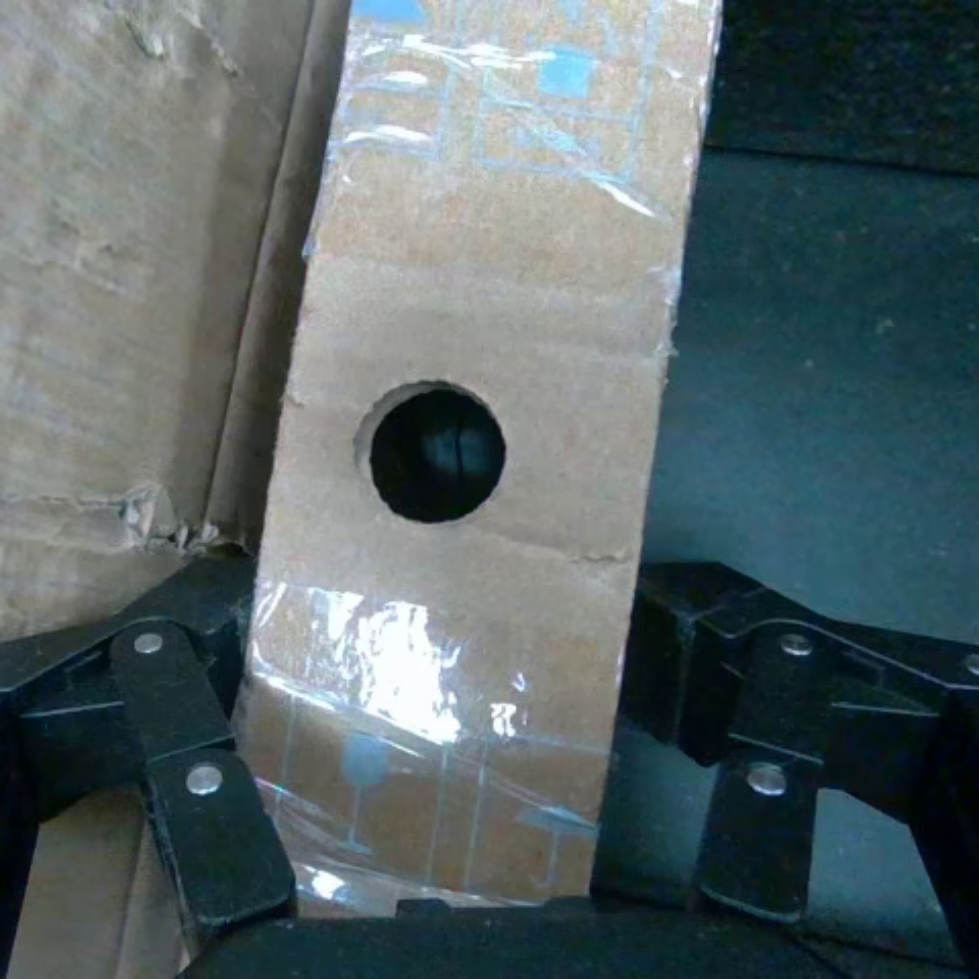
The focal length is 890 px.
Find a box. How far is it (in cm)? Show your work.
Location: (478, 368)
Opposite edges: (282, 418), (647, 474)
Size in pixels = sqrt((647 - 282)^2 + (474 - 418)^2) = 369 px
Real size: about 5.2 cm
Depth = focal length * real size / size in pixels = 890 * 5.2 / 369 = 12.5 cm
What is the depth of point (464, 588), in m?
0.123
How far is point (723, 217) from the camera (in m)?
0.228
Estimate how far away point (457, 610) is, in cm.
12.3
